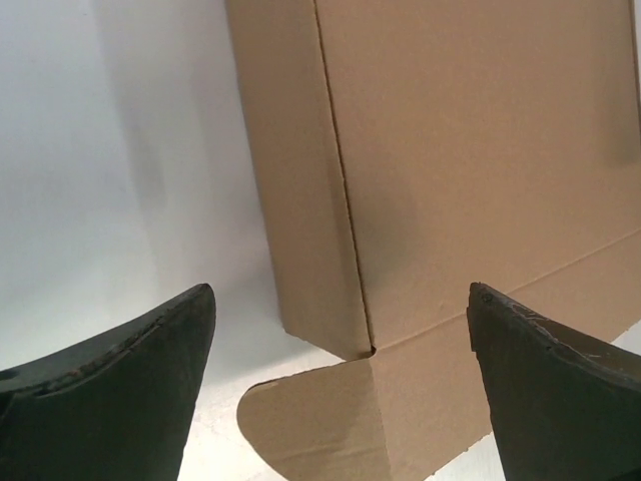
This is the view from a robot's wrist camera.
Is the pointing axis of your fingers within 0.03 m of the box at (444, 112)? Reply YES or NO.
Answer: NO.
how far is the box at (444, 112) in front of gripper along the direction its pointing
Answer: 0.072 m in the pointing direction.
